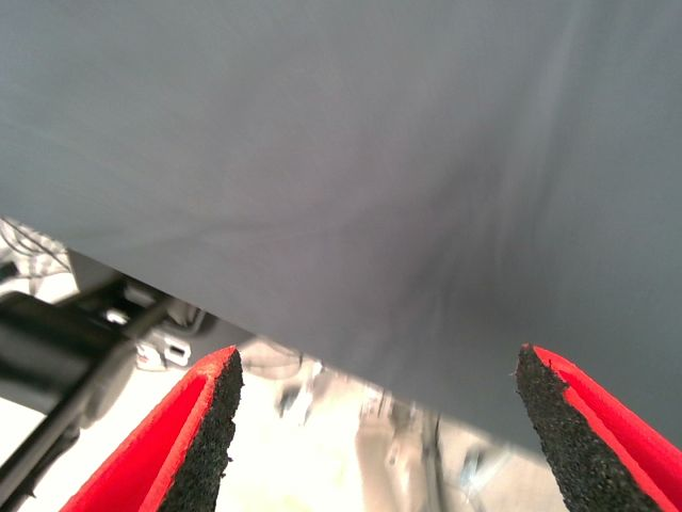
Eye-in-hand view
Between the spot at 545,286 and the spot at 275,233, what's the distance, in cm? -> 17.1 cm
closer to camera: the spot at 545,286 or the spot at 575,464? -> the spot at 575,464
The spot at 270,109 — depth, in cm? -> 22.3 cm
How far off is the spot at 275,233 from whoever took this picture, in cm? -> 25.3 cm
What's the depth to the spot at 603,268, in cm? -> 24.8 cm
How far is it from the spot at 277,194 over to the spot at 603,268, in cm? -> 20.2 cm
